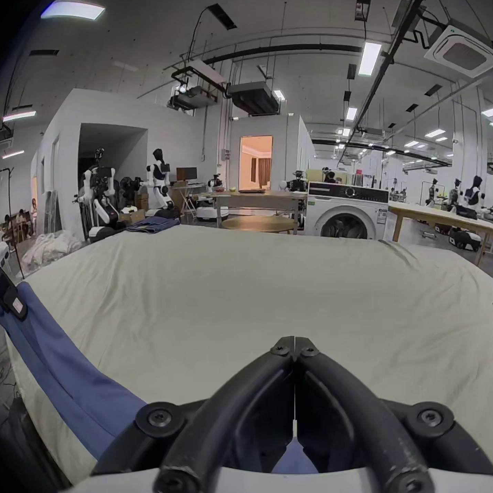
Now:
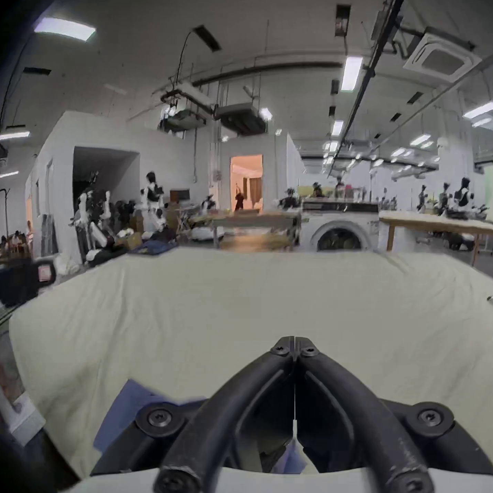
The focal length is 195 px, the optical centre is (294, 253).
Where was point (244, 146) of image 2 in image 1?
[254, 126]
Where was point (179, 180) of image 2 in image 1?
[187, 158]
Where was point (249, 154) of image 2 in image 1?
[260, 135]
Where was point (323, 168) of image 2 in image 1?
[334, 154]
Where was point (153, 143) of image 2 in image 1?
[162, 120]
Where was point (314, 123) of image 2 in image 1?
[328, 107]
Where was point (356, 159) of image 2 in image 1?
[368, 147]
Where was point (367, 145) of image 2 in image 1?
[380, 134]
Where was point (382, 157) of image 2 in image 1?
[394, 148]
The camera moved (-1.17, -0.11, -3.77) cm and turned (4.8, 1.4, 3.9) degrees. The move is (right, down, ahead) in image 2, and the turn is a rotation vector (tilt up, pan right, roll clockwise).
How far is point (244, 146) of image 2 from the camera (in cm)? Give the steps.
In image 1: (254, 126)
Lens distortion: too large to triangulate
Estimated depth: about 578.9 cm
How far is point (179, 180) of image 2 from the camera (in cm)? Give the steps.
In image 1: (187, 158)
Lens distortion: too large to triangulate
Estimated depth: about 498.6 cm
